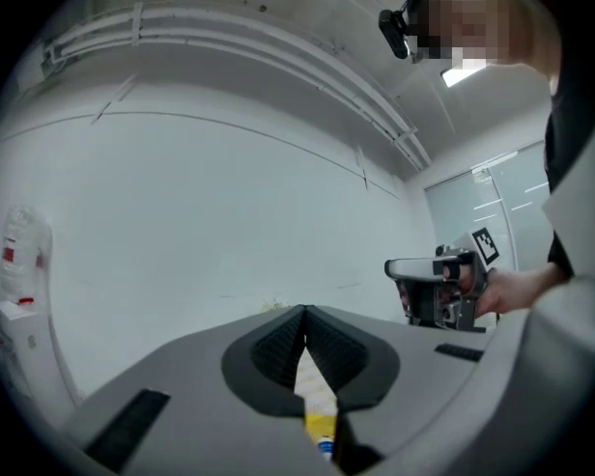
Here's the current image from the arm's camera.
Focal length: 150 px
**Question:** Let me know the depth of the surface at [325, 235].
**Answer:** 1000 millimetres

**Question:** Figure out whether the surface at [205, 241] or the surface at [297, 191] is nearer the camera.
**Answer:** the surface at [205, 241]

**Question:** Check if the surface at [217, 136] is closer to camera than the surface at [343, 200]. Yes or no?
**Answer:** yes

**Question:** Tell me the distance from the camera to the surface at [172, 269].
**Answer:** 544 millimetres

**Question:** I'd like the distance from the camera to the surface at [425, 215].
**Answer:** 1838 millimetres

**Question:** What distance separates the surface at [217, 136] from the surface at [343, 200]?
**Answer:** 1049 millimetres

